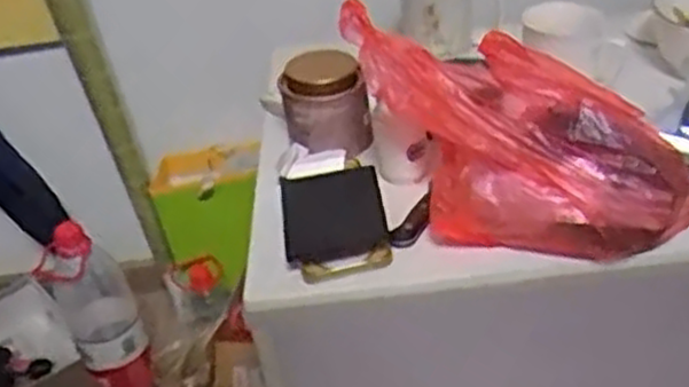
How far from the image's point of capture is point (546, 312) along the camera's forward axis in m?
0.731

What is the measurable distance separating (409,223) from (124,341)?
1.684 feet

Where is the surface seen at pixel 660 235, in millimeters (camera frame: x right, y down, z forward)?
(261, 34, 674)

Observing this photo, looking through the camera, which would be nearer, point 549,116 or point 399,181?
point 549,116

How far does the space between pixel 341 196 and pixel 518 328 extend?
0.650 ft

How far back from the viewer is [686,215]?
673 millimetres

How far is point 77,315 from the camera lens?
1.070 metres

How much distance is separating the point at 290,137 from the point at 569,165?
1.004ft

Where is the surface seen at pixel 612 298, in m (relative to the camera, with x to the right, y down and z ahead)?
(0.235, 0.092, 0.719)

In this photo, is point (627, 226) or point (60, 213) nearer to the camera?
point (627, 226)

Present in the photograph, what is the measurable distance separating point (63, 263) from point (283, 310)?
1.457 ft

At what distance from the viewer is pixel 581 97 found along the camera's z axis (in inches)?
26.17

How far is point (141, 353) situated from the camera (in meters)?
1.118

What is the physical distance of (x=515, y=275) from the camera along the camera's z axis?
0.719 meters

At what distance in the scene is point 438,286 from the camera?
0.732m

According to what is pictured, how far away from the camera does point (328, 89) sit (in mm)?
818

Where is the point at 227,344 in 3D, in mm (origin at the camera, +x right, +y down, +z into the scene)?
(-148, 194, 1112)

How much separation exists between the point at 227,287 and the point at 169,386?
6.61 inches

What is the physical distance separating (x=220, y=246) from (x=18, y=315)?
290mm

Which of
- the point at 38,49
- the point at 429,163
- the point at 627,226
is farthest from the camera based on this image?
the point at 38,49

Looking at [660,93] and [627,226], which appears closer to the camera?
[627,226]

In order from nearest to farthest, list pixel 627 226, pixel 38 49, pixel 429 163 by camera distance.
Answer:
1. pixel 627 226
2. pixel 429 163
3. pixel 38 49

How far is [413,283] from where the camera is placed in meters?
0.734
